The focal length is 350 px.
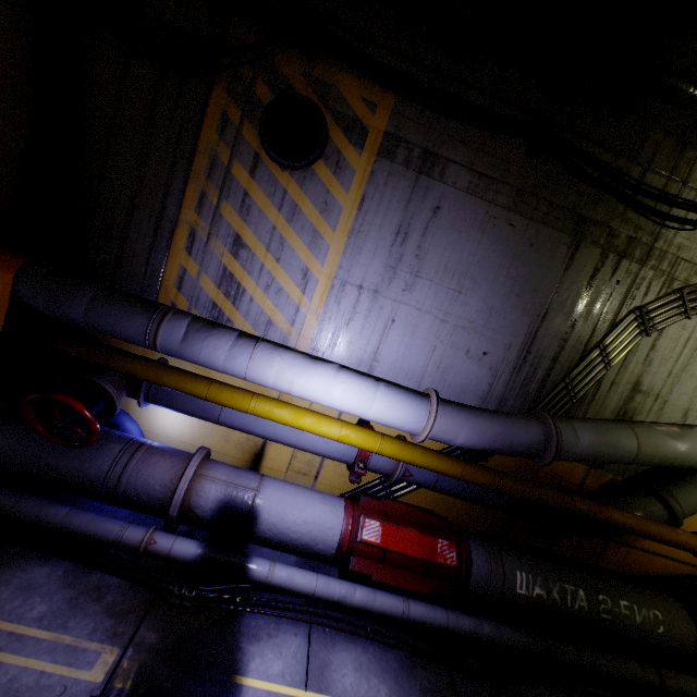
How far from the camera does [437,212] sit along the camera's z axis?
14.8 feet

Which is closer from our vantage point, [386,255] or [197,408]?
[197,408]

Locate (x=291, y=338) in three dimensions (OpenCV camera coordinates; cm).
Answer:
(-78, -14, 476)

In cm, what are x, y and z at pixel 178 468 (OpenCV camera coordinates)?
(-190, 134, 389)

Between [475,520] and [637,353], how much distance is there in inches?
135

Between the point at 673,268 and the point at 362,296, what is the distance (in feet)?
14.2

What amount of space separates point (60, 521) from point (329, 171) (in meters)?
4.73

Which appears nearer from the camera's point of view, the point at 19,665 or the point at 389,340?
the point at 19,665

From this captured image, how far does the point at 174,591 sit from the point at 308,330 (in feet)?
10.2

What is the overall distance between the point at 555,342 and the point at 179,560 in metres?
5.31

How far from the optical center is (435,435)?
3840 millimetres

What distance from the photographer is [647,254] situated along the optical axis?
15.6ft

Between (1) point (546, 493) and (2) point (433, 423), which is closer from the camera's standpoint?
(2) point (433, 423)

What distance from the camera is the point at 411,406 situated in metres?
3.75

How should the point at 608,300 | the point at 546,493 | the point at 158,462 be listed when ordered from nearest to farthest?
the point at 158,462 → the point at 546,493 → the point at 608,300

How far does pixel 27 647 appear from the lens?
257 cm

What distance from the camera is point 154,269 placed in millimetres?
4504

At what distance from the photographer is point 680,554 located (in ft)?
18.9

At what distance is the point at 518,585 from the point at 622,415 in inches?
115

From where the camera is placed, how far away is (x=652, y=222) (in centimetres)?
464

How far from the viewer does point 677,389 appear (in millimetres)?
5164

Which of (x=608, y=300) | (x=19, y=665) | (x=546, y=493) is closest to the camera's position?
(x=19, y=665)

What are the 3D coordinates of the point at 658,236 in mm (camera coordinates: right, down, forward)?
(4188, -1509, 4711)
